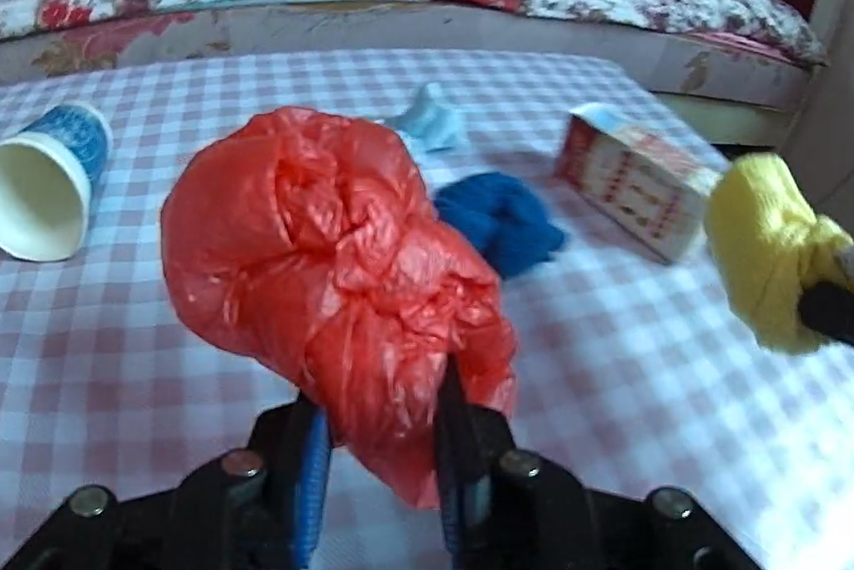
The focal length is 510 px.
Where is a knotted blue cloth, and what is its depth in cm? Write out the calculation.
Location: (501, 218)
Endpoints: (461, 180), (543, 260)
Size in pixels = sqrt((543 - 461)^2 + (260 - 180)^2) = 115 px
True size ≈ 5.4 cm
Distance from the camera = focal length * true size / size in pixels = 510 * 5.4 / 115 = 23.9 cm
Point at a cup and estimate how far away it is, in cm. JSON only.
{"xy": [37, 181], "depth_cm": 22.0}
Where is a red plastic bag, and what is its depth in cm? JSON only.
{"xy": [313, 259], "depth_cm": 9.8}
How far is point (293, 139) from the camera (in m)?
0.103
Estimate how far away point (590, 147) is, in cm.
29.1
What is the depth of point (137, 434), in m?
0.171
